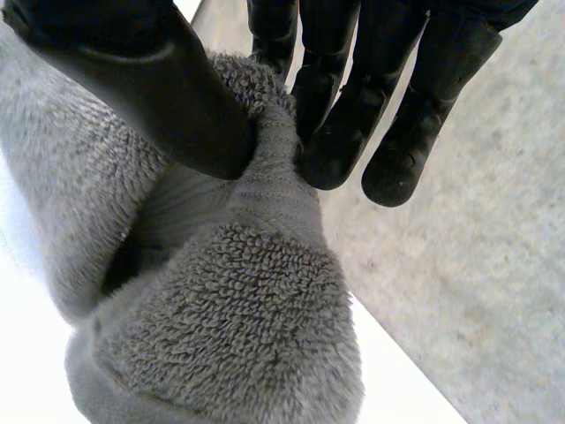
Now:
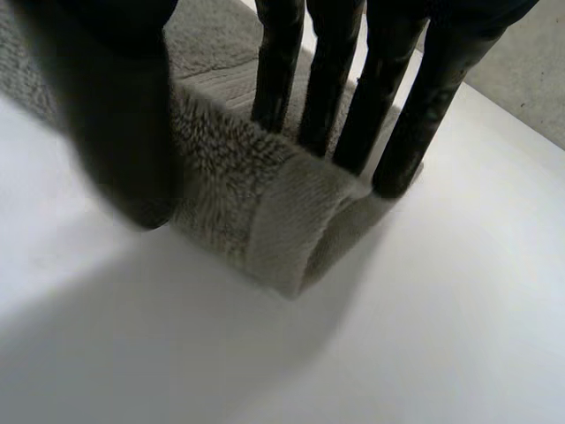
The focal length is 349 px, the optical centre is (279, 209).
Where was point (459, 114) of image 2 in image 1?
[366, 368]
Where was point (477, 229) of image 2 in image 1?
out of view
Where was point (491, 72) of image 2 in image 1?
[400, 326]
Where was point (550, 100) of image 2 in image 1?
[437, 359]
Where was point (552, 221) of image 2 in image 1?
out of view
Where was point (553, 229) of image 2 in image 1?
out of view
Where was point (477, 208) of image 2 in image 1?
out of view
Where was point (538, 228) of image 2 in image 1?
out of view
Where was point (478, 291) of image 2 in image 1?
out of view
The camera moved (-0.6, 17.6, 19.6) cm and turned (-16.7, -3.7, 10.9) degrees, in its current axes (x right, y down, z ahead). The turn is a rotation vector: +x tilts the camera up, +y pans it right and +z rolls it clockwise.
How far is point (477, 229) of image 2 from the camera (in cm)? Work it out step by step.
Match in image 1: out of view, so can't triangulate
Depth by eye ≈ 29.8 cm
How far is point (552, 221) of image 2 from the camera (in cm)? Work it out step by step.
Match in image 1: out of view, so can't triangulate
Depth by eye ≈ 35.3 cm
